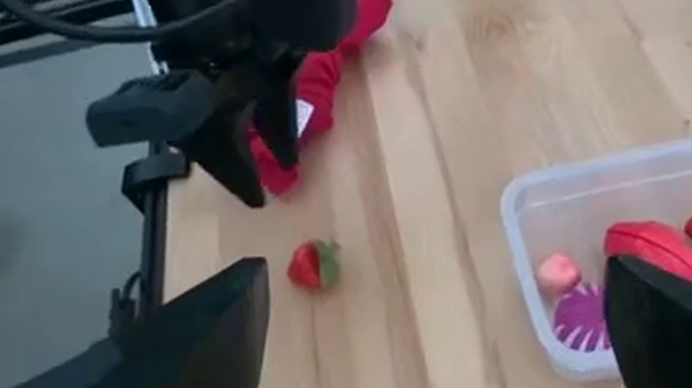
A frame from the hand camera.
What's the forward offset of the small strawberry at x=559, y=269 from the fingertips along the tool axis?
27 centimeters
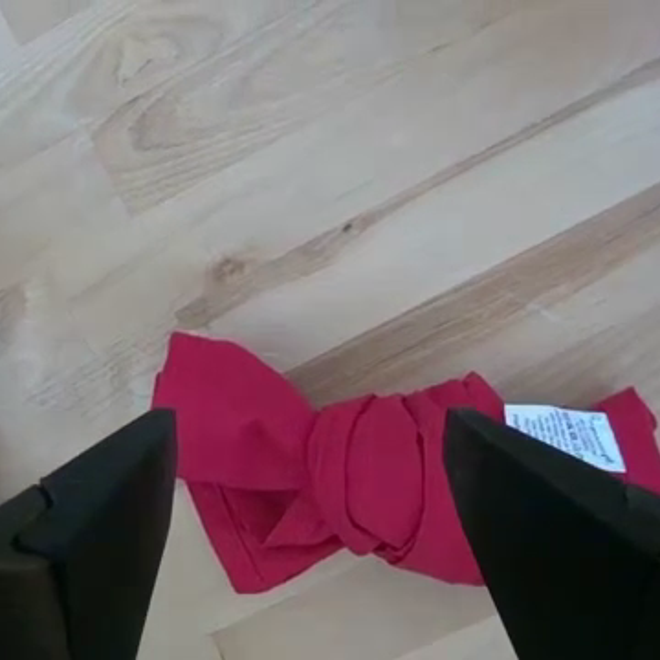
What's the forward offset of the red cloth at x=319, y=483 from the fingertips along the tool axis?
10 centimeters
